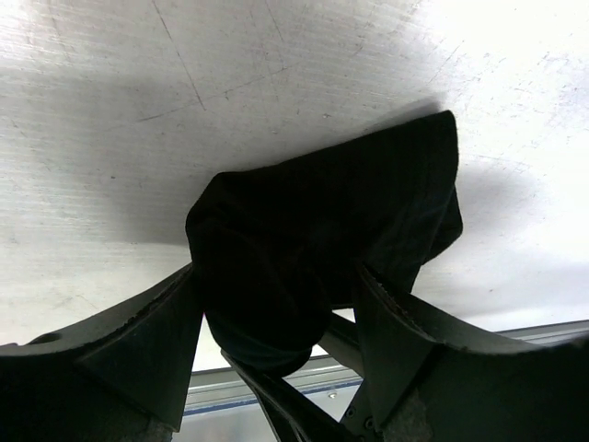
Q: Any idea how far point (332, 175) is from point (189, 177) in centimetres? Format: JSON
A: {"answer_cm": 5.2}
Q: What distance separates point (474, 112) from the camera in centimetres? Format: JSON
A: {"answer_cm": 13.9}
Q: Between point (28, 395) and point (137, 27), which is at greater depth? Format: JSON
A: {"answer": "point (137, 27)"}
Q: Answer this for the image: point (246, 59) closer to the camera than point (537, 260)? Format: JSON
A: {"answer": true}
